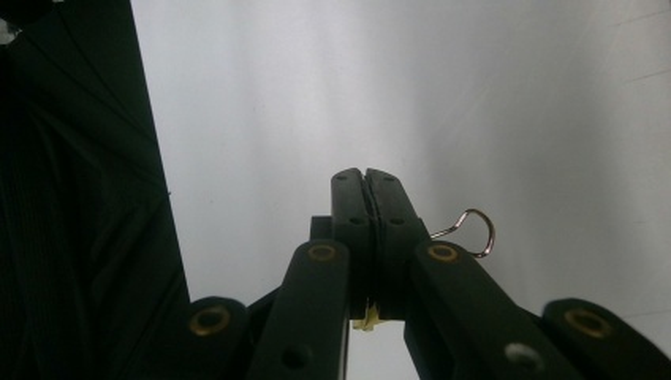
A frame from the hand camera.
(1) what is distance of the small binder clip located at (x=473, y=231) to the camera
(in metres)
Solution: about 0.194 m
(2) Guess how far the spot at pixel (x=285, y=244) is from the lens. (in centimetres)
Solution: about 21.2 cm
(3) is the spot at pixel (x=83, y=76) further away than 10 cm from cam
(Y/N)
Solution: Y
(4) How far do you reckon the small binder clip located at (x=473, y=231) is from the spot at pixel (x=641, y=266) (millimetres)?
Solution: about 85 mm
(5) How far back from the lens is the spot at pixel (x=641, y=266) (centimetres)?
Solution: about 17.9 cm
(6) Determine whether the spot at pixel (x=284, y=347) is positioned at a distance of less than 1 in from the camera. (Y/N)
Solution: N
